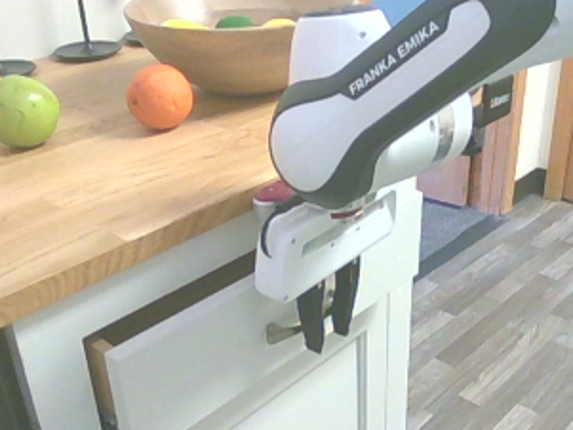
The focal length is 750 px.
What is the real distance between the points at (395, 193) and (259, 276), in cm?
18.5
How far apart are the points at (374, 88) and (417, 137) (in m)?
0.084
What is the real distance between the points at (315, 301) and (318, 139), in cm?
25.5
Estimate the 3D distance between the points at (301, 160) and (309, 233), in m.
0.151
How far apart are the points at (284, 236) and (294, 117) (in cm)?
14.7
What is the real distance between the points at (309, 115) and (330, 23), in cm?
12.4
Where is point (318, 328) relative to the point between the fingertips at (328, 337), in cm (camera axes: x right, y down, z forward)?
-1.0, -1.5, -3.8
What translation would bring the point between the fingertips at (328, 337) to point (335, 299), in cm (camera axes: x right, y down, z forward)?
0.8, -4.2, -0.8
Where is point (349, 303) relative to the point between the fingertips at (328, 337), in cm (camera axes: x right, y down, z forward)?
2.3, -3.8, -0.7
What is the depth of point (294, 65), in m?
0.653
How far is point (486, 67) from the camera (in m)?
0.454
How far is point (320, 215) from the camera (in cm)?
69.9
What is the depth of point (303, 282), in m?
0.709
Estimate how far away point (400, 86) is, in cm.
49.0
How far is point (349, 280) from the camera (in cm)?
79.1
